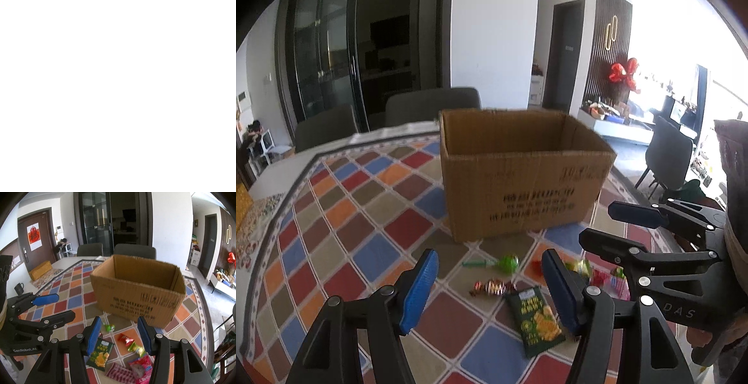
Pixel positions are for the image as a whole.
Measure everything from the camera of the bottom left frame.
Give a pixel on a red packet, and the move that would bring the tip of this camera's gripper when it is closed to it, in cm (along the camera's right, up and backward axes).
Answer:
(125, 339), offset (1.5, -8.4, -8.7)

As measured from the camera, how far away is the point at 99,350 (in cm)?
19.9

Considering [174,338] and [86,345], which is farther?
[174,338]

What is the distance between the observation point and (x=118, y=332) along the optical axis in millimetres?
249

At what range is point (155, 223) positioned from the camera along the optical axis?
2.967 feet

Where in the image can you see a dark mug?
(19,288)

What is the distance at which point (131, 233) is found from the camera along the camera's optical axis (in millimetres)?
2769

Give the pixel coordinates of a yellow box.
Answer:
(40,272)

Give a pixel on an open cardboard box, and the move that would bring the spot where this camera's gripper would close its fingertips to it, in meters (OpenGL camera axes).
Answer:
(137,298), offset (0.039, 0.026, -0.067)

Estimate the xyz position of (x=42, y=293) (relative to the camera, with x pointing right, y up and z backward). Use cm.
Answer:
(-48.3, 0.3, -42.3)

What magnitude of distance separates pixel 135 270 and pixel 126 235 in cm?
330.4

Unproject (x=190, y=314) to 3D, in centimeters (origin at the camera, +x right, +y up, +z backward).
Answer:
(27.2, -8.0, -26.3)

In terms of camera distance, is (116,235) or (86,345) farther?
(116,235)

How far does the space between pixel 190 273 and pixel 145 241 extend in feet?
3.458

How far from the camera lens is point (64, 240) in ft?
5.306

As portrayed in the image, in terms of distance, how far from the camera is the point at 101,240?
61.23 inches

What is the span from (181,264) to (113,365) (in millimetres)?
1493

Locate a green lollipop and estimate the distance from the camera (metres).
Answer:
[110, 327], 0.239 metres

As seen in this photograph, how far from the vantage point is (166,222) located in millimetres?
822

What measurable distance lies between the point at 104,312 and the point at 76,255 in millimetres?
1916

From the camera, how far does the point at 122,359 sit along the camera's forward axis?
187mm

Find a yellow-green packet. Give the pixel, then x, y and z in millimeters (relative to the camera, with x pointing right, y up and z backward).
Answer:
(136, 348), at (44, -138, -196)
